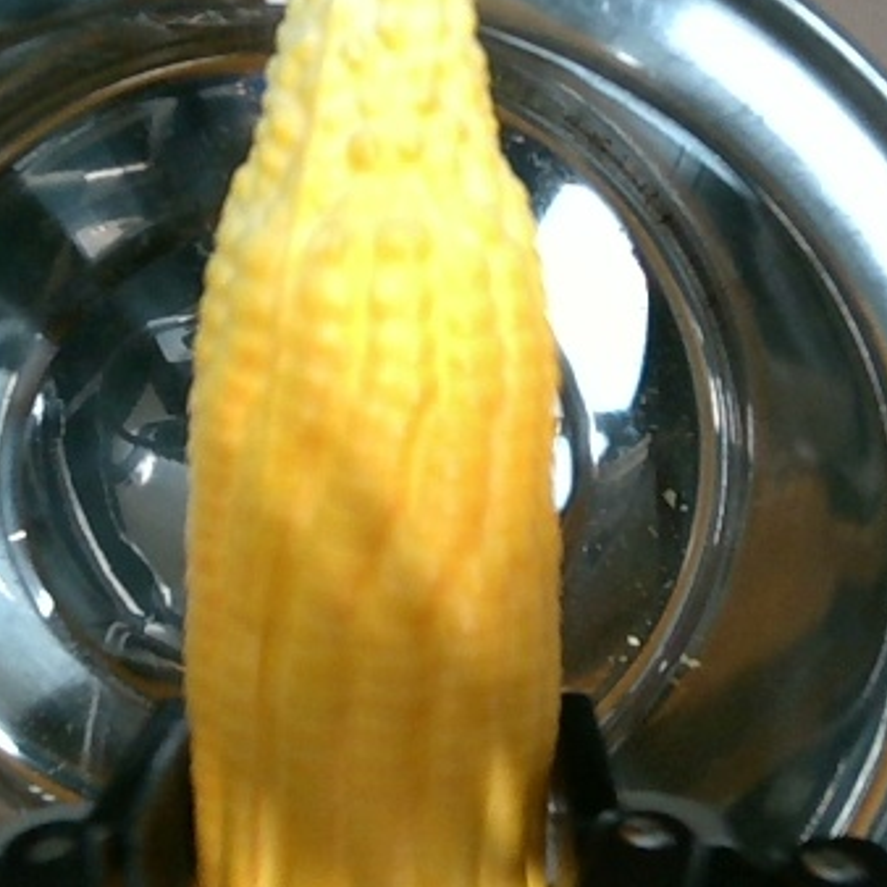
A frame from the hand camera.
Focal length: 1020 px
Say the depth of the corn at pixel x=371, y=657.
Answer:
approximately 121 mm
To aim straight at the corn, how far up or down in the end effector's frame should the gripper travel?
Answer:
up 30 mm
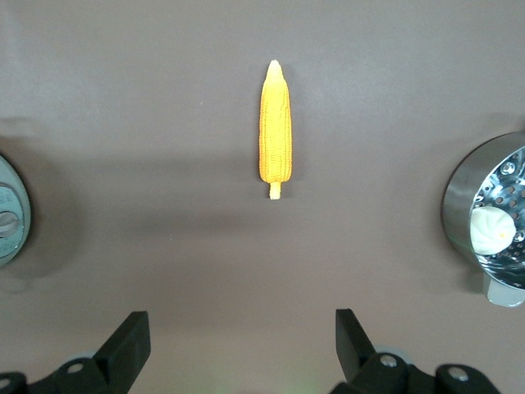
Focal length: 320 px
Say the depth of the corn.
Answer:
approximately 465 mm
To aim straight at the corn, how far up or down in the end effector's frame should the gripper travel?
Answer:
up 139 mm
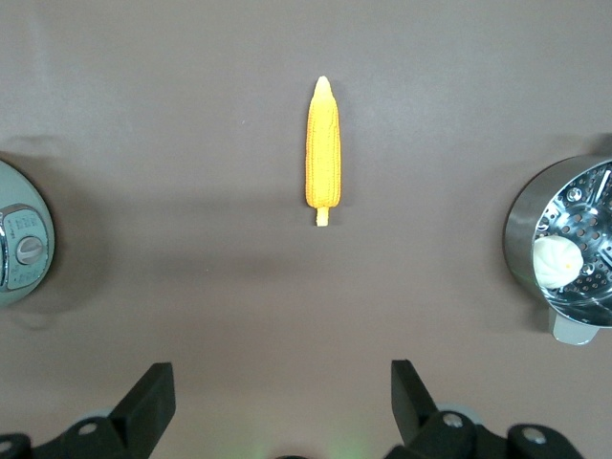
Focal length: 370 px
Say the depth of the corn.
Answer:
approximately 510 mm
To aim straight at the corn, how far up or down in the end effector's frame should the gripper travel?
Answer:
up 114 mm
